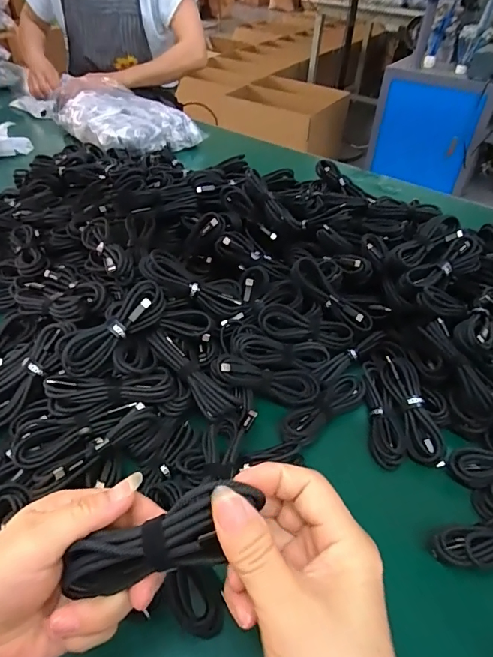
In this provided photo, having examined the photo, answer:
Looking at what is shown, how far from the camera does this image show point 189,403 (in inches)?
16.06

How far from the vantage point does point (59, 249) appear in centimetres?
55.6

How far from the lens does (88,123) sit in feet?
2.782

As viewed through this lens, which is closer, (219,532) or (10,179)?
(219,532)

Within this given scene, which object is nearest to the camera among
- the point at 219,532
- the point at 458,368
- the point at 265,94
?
the point at 219,532

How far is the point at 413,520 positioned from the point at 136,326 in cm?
31.6

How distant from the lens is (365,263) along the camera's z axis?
513mm

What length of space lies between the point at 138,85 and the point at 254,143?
43.3 cm

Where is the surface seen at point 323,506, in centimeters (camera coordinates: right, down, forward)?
(3.7, 8.5, 20.5)

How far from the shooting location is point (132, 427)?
1.206 ft

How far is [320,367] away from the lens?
0.451m

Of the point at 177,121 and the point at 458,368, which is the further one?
the point at 177,121

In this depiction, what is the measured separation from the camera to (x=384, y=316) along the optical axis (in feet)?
1.638

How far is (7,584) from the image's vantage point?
0.199m

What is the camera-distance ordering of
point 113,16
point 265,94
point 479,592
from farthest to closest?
point 265,94
point 113,16
point 479,592

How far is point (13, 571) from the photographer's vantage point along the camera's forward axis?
201 mm

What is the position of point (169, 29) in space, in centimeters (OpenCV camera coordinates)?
(-19.5, -76.1, 107.5)

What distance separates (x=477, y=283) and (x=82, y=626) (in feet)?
1.685

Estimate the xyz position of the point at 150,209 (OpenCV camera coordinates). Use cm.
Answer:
(-12.4, -15.3, 54.8)

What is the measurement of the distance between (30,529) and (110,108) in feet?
2.851

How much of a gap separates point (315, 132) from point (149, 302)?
2.060 meters

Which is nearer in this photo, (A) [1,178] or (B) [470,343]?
(B) [470,343]

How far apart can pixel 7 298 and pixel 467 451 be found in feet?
1.782
